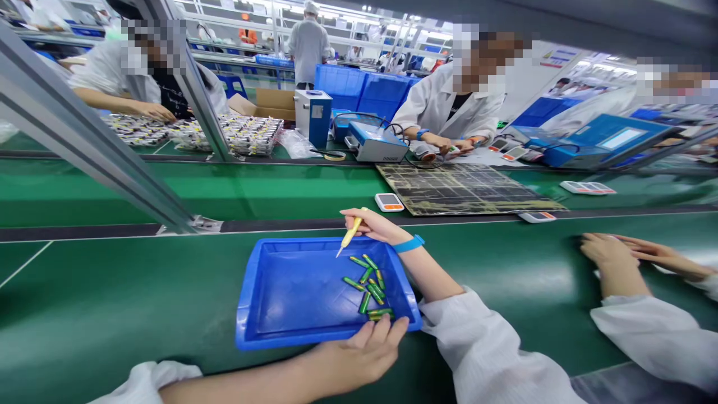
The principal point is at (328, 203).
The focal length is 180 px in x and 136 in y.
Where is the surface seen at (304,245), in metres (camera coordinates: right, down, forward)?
(-0.048, 0.112, 0.354)

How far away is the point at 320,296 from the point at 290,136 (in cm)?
70.7

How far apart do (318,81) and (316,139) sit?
1909mm

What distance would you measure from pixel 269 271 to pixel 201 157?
1.972 ft

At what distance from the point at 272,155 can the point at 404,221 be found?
52.5 cm

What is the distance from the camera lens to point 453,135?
1013 mm

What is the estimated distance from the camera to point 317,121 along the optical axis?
2.125 feet

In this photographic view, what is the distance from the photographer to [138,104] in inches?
25.64

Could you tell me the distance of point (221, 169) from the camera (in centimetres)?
64.3

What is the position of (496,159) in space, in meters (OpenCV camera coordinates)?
(0.852, -0.295, 0.896)

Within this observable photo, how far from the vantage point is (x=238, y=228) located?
414mm

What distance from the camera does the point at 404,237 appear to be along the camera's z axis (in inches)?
12.31

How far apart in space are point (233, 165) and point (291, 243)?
18.77 inches

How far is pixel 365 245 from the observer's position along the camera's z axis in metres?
0.39

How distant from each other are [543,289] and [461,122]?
101.3 centimetres

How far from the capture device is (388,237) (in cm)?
31.9

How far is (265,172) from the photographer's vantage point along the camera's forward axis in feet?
2.37

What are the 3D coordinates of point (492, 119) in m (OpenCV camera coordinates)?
(0.797, -0.534, 0.855)
